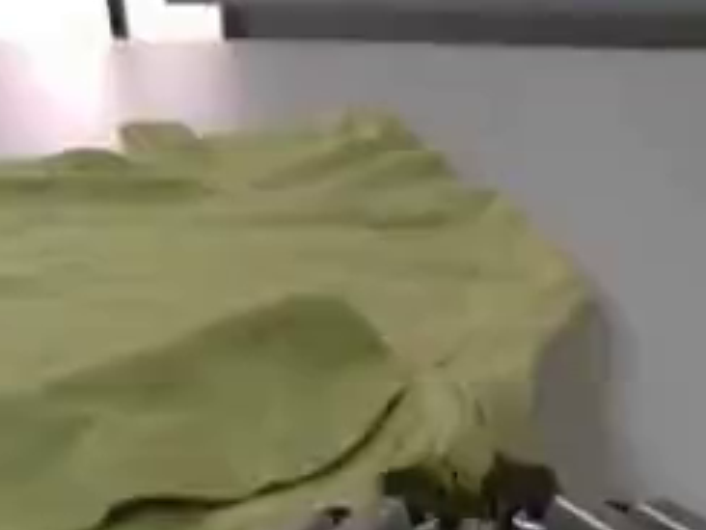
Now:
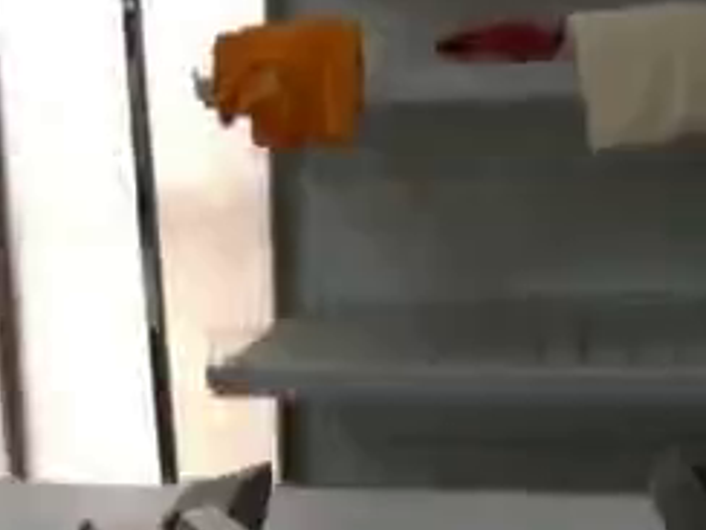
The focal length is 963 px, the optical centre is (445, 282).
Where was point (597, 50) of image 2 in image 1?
out of view
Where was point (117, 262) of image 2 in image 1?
out of view
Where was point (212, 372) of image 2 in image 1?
out of view
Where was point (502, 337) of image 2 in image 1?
out of view
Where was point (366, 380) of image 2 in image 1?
out of view
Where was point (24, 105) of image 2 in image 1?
out of view
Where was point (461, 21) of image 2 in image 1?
out of view
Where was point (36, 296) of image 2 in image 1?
out of view
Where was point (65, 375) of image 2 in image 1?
out of view
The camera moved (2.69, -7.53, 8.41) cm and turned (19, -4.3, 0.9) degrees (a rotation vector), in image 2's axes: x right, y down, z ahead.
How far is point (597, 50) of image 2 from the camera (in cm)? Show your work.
In image 1: out of view, so can't triangulate
Estimated depth ≈ 110.1 cm
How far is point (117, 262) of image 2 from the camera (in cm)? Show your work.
In image 1: out of view, so can't triangulate
Estimated depth ≈ 190.0 cm
